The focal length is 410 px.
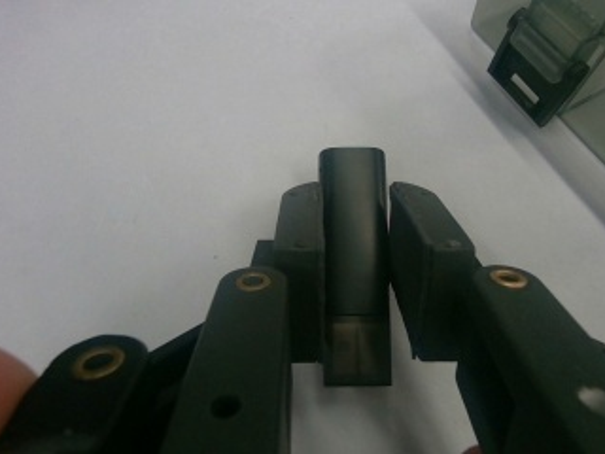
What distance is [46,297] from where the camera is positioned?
123 mm

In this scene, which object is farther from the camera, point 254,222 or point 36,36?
point 36,36

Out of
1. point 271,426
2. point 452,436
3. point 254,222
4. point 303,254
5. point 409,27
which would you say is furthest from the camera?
point 409,27

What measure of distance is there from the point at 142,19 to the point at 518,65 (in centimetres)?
14.1

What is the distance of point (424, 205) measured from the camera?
0.091 m

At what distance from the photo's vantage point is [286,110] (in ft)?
0.467

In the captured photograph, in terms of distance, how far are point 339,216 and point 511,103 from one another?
0.082m

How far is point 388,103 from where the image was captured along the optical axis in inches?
5.51

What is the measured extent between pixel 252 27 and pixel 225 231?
0.280ft

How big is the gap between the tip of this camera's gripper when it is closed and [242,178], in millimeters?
47

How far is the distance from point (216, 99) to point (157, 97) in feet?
0.070

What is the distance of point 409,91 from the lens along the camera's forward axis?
14.1cm

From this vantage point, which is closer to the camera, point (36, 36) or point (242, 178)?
point (242, 178)

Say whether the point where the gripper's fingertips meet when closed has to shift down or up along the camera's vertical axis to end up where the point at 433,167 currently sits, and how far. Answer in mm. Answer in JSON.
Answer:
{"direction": "up", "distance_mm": 28}

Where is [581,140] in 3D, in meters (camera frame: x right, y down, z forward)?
(0.090, -0.028, 0.127)

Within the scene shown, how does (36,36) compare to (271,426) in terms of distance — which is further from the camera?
(36,36)

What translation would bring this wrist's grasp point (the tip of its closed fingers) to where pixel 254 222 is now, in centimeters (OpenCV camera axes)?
(-3.0, -1.0, 1.5)

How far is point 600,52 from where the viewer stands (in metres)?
0.103

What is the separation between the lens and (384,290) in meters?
0.094

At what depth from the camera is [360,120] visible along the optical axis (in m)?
0.138

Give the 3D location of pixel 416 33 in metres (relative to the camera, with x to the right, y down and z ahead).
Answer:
(0.043, -0.073, 0.151)

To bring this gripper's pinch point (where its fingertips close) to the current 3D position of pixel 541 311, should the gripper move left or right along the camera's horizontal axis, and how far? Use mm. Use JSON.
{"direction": "right", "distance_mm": 23}

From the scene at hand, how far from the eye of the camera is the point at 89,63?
0.524ft

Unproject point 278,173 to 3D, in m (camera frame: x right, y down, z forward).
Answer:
(-0.007, -0.017, 0.133)

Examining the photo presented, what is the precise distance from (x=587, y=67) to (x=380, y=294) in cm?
8.5

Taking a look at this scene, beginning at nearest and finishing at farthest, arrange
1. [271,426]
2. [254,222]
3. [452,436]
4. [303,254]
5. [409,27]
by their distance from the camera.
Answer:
1. [271,426]
2. [303,254]
3. [452,436]
4. [254,222]
5. [409,27]

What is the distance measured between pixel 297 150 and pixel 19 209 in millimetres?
91
